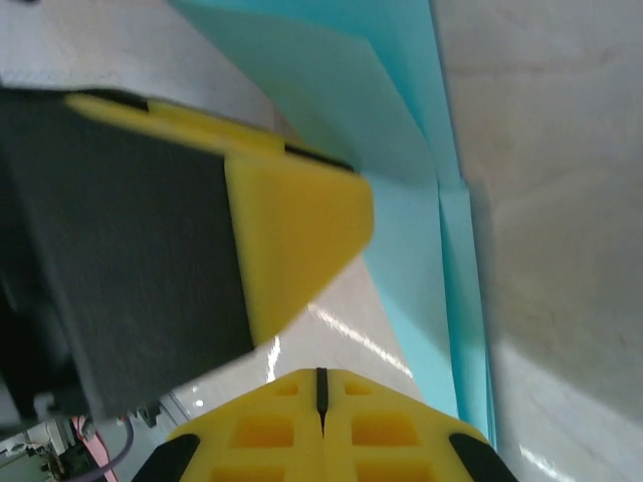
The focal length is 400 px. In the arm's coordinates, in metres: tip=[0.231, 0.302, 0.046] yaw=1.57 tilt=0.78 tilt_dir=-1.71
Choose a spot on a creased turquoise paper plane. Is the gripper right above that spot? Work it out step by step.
Creased turquoise paper plane: at (349, 69)
Going straight down, the gripper lands at: (410, 326)
Offset right in the image ≈ -0.022 m
Offset up in the image ≈ 0.071 m
Image right, in the arm's axes = (cos(yaw), sin(yaw)) = (cos(1.57), sin(1.57)) = (0.001, 1.000)
Image up, in the arm's axes = (-sin(yaw), cos(yaw)) = (-1.000, 0.001)
Move = offset right × image right + offset up × image up = -0.022 × (0.001, 1.000) + 0.071 × (-1.000, 0.001) = (-0.071, -0.022) m
New position = tip + move = (0.231, 0.302) + (-0.071, -0.022) = (0.160, 0.280) m
Distance to move = √((-0.071)² + (-0.022)²) = 0.074 m
Lined up (within 0.02 m)? 0.074 ≥ 0.02, so no
